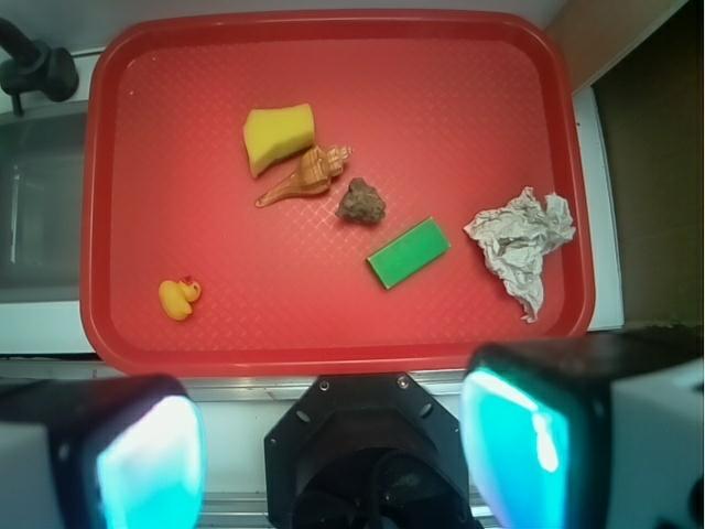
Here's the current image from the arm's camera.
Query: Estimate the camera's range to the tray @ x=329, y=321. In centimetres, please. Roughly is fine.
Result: 29 centimetres
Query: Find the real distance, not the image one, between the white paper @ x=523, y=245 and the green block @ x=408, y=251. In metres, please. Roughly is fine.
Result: 0.09 metres
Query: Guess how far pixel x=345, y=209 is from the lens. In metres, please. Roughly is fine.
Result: 0.27 metres
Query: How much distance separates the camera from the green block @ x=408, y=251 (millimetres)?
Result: 280 millimetres
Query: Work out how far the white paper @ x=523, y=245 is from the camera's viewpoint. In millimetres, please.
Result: 271 millimetres
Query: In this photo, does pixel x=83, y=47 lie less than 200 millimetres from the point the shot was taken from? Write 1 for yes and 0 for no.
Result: 0
